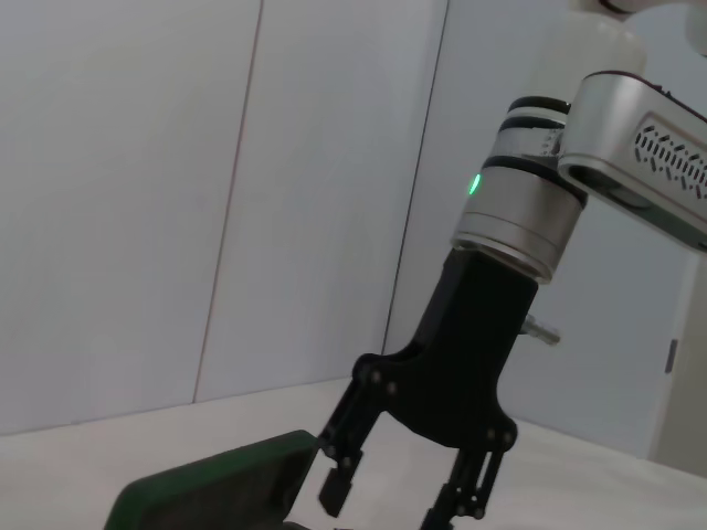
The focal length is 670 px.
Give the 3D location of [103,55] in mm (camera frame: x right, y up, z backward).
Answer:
(-196, 172, -550)

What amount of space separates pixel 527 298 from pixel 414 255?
65.4 cm

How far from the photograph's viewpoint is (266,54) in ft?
2.307

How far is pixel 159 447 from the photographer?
579 mm

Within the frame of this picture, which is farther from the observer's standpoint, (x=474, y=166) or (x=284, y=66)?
(x=474, y=166)

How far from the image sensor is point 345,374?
94.4 cm

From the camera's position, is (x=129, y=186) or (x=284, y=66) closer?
(x=129, y=186)

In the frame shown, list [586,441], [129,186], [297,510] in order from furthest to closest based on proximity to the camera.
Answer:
[586,441]
[129,186]
[297,510]

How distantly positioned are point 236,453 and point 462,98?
29.30 inches

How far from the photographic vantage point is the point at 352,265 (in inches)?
35.77

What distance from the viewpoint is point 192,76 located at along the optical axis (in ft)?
2.060

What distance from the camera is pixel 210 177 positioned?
26.28 inches

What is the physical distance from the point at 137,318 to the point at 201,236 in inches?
4.04

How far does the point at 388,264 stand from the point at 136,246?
1.468 ft

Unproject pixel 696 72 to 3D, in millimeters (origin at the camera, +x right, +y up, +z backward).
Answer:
(425, 238, -824)

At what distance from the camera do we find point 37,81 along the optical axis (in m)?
0.509

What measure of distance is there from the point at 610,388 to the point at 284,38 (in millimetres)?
579

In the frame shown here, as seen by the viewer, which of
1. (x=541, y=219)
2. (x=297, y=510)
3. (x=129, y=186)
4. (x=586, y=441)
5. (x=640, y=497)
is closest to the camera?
(x=541, y=219)

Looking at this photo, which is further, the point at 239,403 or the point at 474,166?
the point at 474,166

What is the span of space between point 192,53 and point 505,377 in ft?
1.910

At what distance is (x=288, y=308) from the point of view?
811 millimetres

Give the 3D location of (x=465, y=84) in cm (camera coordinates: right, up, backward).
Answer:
(17.3, 26.6, -97.9)

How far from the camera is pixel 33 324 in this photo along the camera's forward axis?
547mm
